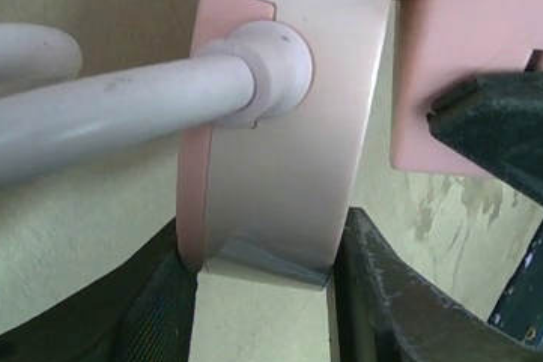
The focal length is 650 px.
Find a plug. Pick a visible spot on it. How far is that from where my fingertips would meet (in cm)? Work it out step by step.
Where the fingertips would meet: pixel (271, 217), depth ≈ 14.8 cm
Plug: pixel (297, 45), depth ≈ 9.3 cm
Forward = object depth - fingertip depth = 9.3 - 14.8 = -5.5 cm
Right of the fingertips ≈ 0.7 cm
Down from the fingertips ≈ -3.4 cm
Total distance = √(forward² + right² + down²) = √((-5.5)² + 0.7² + (-3.4)²) = 6.5 cm
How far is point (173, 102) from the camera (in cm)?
7.8
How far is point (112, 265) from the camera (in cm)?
18.1
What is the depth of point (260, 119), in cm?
9.7
